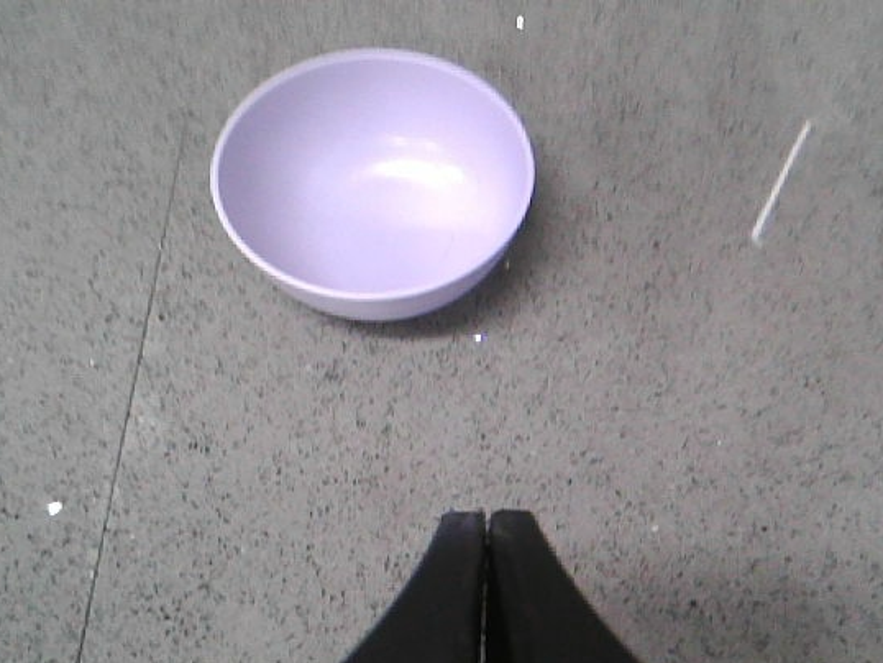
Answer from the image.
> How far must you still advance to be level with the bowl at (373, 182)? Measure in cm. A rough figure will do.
Roughly 29 centimeters.
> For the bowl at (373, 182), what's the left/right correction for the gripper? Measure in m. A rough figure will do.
0.05 meters left.
